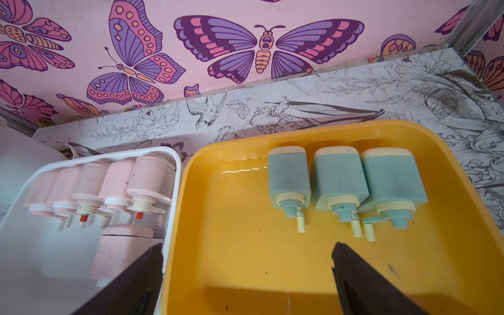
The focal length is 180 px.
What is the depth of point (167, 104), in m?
0.476
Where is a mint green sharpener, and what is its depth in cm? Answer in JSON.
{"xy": [398, 194], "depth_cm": 19.3}
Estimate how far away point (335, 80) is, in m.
0.384
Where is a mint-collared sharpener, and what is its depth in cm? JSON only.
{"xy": [287, 163], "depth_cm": 23.7}
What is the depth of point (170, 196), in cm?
29.9
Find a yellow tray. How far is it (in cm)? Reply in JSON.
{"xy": [244, 266], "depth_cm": 26.9}
